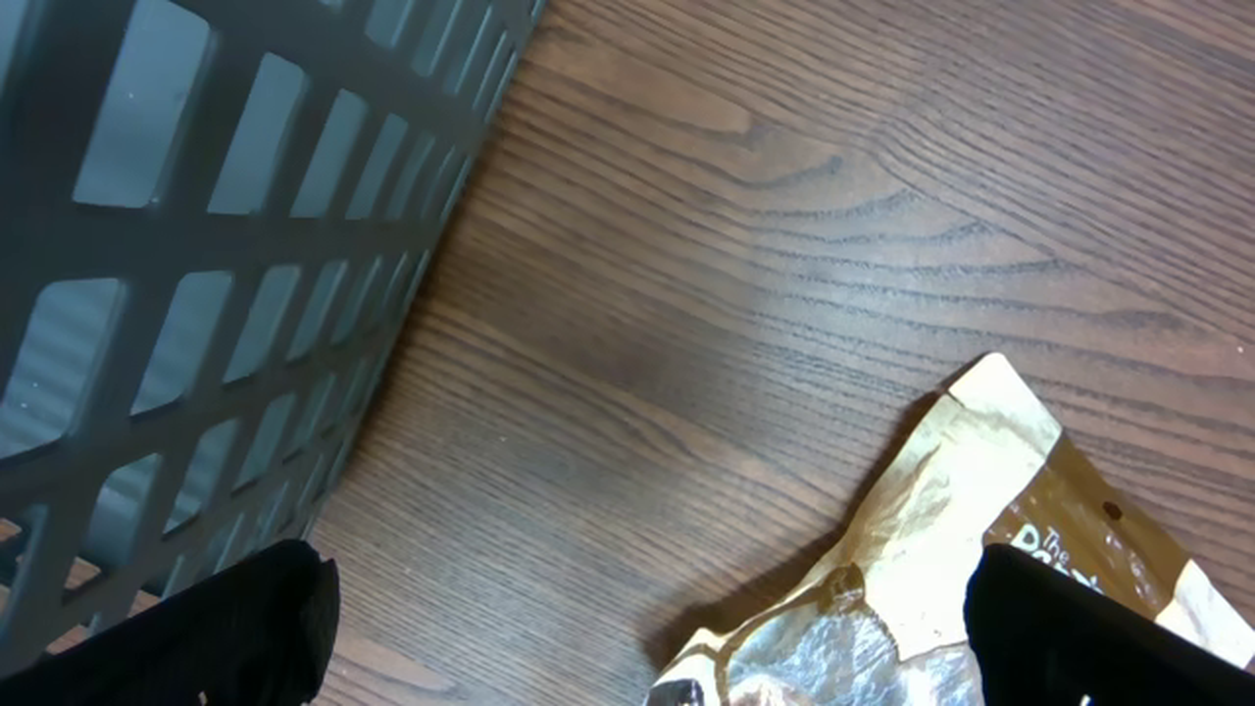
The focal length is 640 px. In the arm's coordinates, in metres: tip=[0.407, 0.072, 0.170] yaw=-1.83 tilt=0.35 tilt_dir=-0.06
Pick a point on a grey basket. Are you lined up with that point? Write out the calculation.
Grey basket: pixel (199, 236)
Spot straight below the gripper: (657, 386)
Offset right in the image ≈ -0.066 m
Offset up in the image ≈ 0.051 m
Image right, in the arm's axes = (cos(yaw), sin(yaw)) = (cos(-1.83), sin(-1.83)) = (-0.256, -0.967)
Image up, in the arm's axes = (-sin(yaw), cos(yaw)) = (0.967, -0.256)
Move = offset right × image right + offset up × image up = -0.066 × (-0.256, -0.967) + 0.051 × (0.967, -0.256) = (0.066, 0.051) m
Goal = tip + move = (0.407, 0.072) + (0.066, 0.051) = (0.473, 0.123) m
Distance to move = √(0.066² + 0.051²) = 0.083 m
Lined up (within 0.02 m)? 0.083 ≥ 0.02, so no
